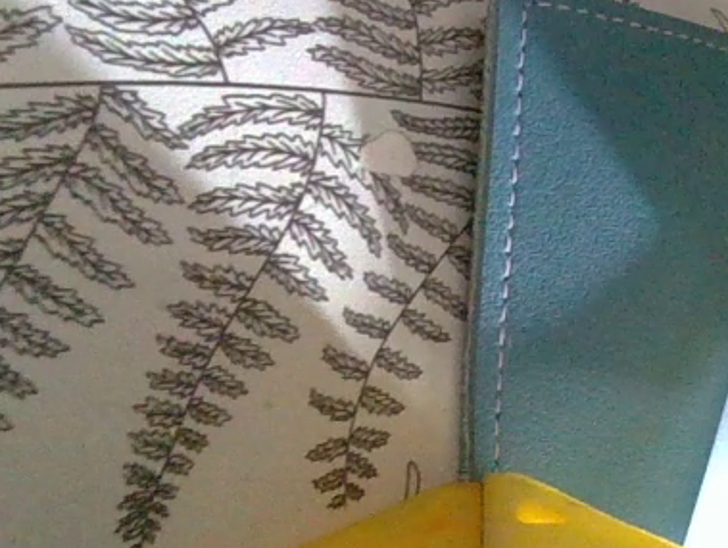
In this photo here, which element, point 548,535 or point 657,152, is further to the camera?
point 657,152

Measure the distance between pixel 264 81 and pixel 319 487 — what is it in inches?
1.87

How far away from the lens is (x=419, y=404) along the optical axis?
0.10 metres

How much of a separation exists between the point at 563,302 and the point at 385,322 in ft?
0.08

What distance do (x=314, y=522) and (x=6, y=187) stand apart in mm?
48

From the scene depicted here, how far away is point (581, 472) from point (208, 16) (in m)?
0.07

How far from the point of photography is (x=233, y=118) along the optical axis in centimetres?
8.7

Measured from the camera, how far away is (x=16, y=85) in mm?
79

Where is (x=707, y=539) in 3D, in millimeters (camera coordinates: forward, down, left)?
(110, 41, -53)

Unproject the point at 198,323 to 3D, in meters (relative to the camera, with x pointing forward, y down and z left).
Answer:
(0.085, 0.005, 0.018)

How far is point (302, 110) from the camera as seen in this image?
0.296ft

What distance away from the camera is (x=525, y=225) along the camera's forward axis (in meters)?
0.10

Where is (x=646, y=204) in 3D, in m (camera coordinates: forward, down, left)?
(0.104, -0.010, -0.041)

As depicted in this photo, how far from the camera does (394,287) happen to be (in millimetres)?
94

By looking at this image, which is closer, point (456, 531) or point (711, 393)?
point (456, 531)

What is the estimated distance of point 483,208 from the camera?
0.315ft

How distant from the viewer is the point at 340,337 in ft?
0.30

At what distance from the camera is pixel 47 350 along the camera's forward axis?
79 millimetres

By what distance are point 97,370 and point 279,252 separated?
2.3cm

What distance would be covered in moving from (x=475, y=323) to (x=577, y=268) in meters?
0.02
